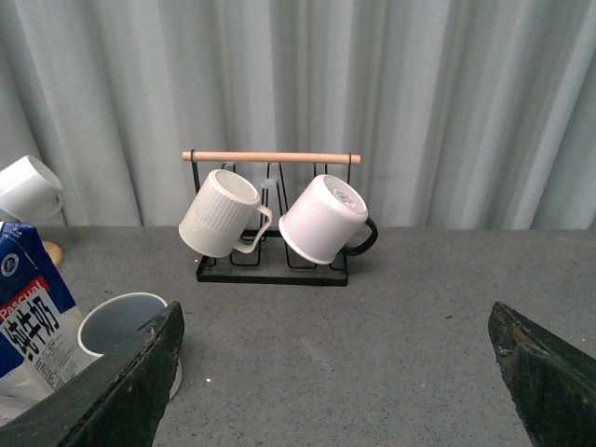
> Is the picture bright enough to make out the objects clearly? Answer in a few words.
Yes, it's clearly lit
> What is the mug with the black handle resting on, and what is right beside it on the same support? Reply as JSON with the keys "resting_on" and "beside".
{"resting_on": "black rack with a wooden bar", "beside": "cream mug with a cream handle"}
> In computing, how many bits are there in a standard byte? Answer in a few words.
Eight bits
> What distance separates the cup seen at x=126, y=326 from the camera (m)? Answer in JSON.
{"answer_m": 0.393}
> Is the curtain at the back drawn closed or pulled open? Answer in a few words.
Drawn closed
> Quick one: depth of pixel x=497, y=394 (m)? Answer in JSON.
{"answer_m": 0.394}
